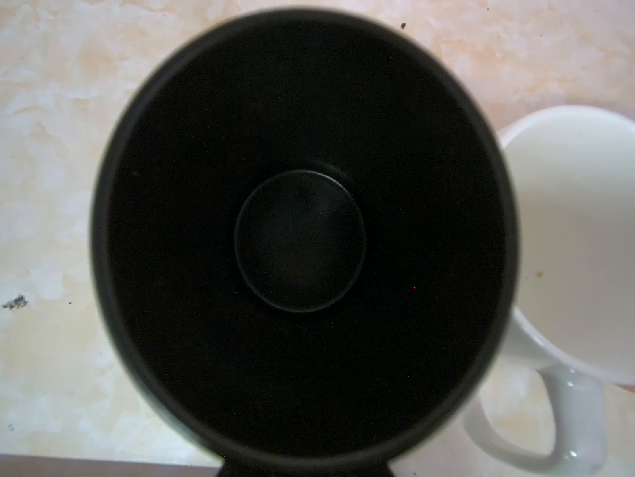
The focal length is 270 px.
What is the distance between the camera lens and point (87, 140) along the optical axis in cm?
15.8

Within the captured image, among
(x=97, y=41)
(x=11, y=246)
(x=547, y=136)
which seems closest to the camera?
(x=547, y=136)

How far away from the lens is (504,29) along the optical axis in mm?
205

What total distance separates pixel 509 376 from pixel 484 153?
0.530ft

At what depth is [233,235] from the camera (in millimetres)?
137

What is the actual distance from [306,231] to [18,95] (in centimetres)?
20.6

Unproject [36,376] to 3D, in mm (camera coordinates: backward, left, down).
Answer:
(-138, 152, 70)

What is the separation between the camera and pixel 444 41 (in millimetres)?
198

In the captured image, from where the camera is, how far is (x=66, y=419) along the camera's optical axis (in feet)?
0.450

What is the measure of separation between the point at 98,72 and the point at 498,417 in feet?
1.046

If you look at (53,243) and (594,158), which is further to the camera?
(53,243)

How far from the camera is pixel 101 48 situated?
0.168m

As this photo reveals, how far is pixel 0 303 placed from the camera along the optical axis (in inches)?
5.53

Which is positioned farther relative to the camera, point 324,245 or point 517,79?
point 517,79

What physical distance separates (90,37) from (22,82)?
5.1cm

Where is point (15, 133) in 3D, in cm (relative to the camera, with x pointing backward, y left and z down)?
(-15.4, 19.1, -6.2)

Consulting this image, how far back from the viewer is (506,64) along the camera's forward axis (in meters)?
0.201
